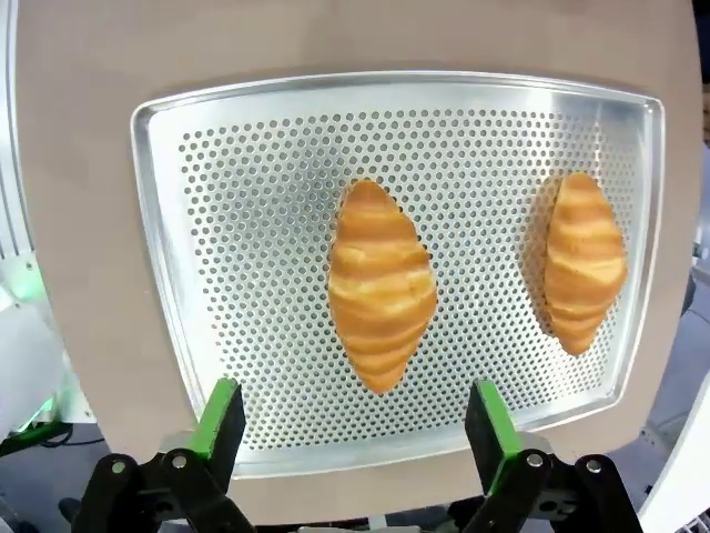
Question: Depth of the point at 364,433 from the viewer?
A: 67.1cm
B: 32.1cm
C: 140.1cm
D: 292.6cm
Answer: B

Question: Has the point at 71,392 got more than 65cm of space between it and the camera?
A: Yes
B: No
Answer: B

Question: how about the point at 564,348, is it farther than 10cm from the camera
A: No
B: Yes
Answer: B

